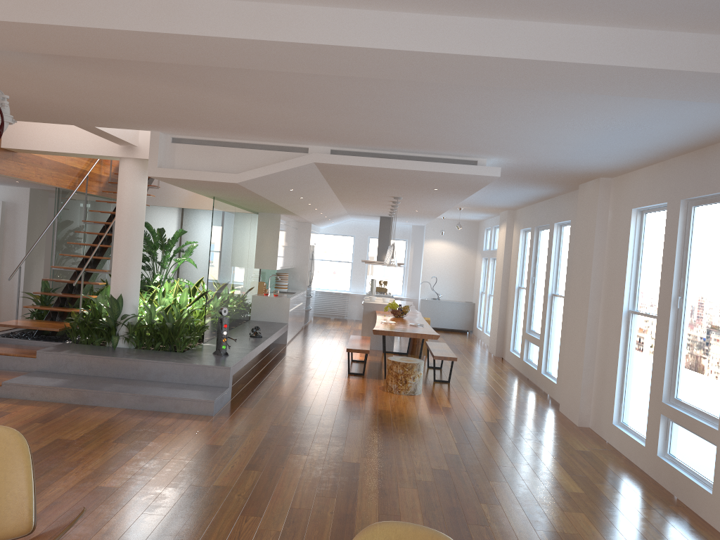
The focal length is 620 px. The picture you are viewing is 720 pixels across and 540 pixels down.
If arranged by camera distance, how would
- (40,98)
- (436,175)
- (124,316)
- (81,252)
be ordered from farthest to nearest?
(81,252) → (124,316) → (436,175) → (40,98)

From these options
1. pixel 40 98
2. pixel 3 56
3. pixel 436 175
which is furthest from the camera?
pixel 436 175

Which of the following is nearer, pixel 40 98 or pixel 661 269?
pixel 40 98

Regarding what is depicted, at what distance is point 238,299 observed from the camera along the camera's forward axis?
32.4 feet

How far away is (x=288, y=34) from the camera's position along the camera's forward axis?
114 inches

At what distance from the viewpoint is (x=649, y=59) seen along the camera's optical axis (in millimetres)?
2849

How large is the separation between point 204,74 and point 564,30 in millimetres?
2149

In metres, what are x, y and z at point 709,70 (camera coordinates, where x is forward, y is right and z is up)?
(2.84, 1.59, 0.91)

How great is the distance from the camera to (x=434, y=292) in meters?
15.4

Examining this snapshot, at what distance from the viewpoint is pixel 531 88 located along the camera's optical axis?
3.33 metres

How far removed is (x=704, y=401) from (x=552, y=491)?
132 centimetres

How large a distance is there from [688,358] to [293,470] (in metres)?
3.22

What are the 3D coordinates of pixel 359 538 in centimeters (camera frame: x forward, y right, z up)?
(218, 0, -94)

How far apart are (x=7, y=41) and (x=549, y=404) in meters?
6.79

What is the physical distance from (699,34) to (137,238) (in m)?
6.15

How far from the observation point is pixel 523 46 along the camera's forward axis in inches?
113

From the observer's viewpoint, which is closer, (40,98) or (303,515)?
(303,515)

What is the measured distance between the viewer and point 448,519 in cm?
405

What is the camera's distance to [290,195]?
7.94 m

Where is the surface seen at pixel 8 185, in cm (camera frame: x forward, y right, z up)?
(1029, -581, 140)

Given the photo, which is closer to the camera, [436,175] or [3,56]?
[3,56]

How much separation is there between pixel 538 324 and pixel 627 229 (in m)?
3.52

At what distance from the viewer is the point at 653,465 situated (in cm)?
523
